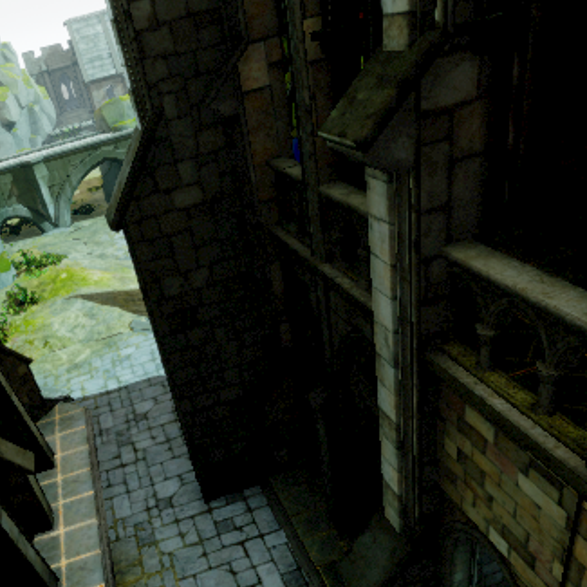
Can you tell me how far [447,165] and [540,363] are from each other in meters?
2.14

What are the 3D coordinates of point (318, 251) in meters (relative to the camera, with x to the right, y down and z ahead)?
(0.35, -0.61, 10.05)

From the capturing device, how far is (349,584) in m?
8.98

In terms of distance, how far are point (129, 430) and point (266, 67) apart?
11.5m

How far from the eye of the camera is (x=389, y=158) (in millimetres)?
6082

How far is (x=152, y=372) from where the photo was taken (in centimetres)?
2065

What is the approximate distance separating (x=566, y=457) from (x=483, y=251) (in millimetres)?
2178

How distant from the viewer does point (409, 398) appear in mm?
7496

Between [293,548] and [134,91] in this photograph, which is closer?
[134,91]

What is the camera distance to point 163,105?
10.7 metres

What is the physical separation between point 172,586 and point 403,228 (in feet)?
32.2

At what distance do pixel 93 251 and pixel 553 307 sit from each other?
1281 inches

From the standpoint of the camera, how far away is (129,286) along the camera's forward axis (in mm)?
28487

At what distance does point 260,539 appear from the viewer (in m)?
13.0

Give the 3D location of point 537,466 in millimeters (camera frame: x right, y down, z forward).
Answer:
(2361, 1752, 5950)

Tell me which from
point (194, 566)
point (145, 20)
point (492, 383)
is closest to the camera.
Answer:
point (492, 383)

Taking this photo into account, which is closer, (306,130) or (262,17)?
(306,130)

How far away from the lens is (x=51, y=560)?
41.2ft

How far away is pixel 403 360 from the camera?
7286 mm

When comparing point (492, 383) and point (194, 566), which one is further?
point (194, 566)

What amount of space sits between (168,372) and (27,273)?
65.5 ft

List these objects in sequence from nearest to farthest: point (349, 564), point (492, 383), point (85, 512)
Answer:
point (492, 383) → point (349, 564) → point (85, 512)

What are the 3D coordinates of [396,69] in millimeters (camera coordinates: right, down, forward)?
(868, -1973, 5982)
